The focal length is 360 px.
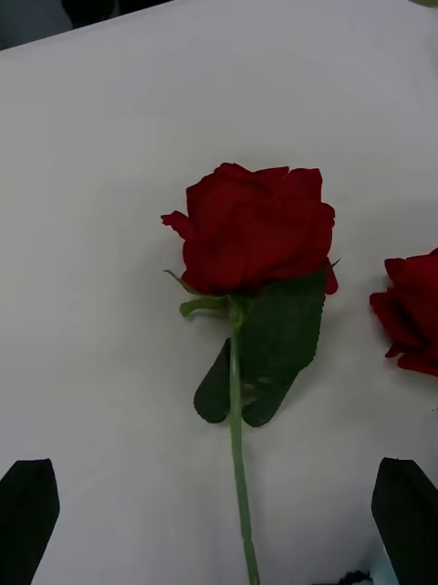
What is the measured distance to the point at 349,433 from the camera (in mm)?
201

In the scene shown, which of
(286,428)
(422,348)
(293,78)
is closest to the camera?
(422,348)

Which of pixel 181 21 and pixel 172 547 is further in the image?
pixel 181 21

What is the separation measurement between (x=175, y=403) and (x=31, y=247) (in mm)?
130

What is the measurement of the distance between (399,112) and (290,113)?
0.077 m

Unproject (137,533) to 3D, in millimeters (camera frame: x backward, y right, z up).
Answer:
(-187, -42, -127)

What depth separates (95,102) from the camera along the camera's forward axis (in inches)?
9.65

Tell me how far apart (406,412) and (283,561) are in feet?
0.345

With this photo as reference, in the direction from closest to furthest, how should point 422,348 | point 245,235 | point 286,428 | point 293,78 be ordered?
1. point 245,235
2. point 422,348
3. point 286,428
4. point 293,78

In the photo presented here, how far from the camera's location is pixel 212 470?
0.195 metres

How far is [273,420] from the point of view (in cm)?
20.1

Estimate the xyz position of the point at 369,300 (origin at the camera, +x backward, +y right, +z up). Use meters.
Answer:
(-0.218, 0.093, -0.005)

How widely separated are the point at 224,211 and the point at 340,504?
167 mm

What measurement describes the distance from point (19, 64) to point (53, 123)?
5.6 centimetres

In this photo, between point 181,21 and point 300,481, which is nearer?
point 300,481

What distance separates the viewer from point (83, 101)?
24.5 cm

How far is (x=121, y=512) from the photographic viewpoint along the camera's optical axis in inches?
7.43

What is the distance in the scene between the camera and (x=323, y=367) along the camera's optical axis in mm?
208

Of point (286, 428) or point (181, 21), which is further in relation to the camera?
point (181, 21)

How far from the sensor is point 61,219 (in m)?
0.225

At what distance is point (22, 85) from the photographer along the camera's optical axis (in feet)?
0.810

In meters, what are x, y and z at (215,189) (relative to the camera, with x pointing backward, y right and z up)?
(-0.160, -0.001, 0.046)

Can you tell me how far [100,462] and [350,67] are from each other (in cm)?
30.9
